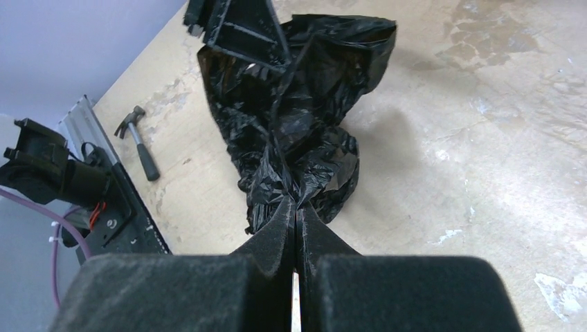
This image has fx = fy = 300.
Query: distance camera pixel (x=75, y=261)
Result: 45.7 cm
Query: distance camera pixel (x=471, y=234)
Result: 25.6 cm
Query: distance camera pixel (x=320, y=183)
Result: 20.5 cm
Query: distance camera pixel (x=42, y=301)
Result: 45.1 cm
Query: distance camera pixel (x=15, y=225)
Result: 57.1 cm
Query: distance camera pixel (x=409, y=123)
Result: 31.9 cm
